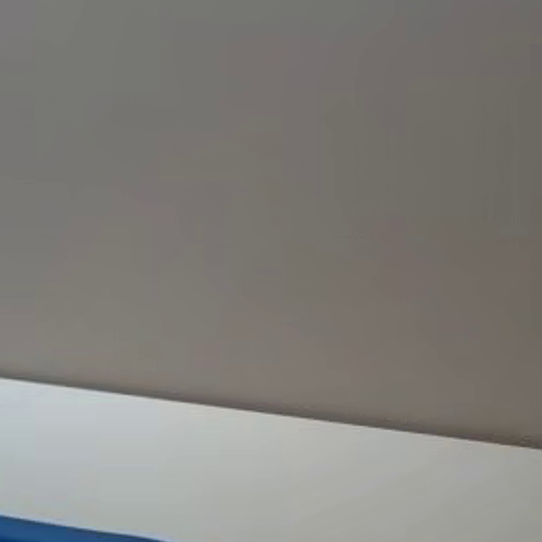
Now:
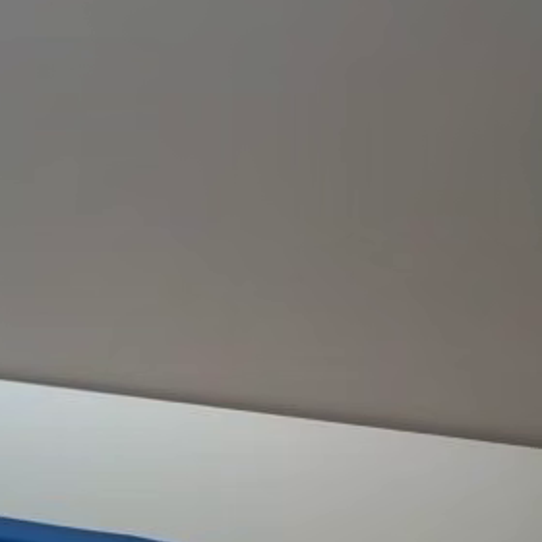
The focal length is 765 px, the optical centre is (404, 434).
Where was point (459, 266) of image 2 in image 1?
[466, 267]
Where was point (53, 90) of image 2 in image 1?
[60, 89]
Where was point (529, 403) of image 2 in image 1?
[535, 404]
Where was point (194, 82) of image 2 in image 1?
[202, 82]
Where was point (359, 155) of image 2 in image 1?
[366, 156]
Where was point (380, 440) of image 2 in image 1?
[386, 441]
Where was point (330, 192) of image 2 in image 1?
[337, 193]
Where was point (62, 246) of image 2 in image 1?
[69, 246]
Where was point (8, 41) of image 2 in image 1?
[16, 41]
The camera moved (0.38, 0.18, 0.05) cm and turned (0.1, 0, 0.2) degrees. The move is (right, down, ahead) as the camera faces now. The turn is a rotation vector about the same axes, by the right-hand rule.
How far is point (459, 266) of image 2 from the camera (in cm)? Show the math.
Match in image 1: (466, 267)
Lens distortion: small
With the camera's turn undone = (466, 267) rotated by (-0.1, 0, -0.2) degrees = (465, 268)
Parallax in x = 465 − 459 = 6 px, too small to triangulate
Depth ≈ 50.2 cm
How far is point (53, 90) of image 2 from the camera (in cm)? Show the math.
Match in image 1: (60, 89)
Lens distortion: small
With the camera's turn undone = (60, 89) rotated by (-0.1, 0, -0.2) degrees = (59, 92)
Parallax in x = 59 − 53 = 6 px, too small to triangulate
Depth ≈ 49.5 cm
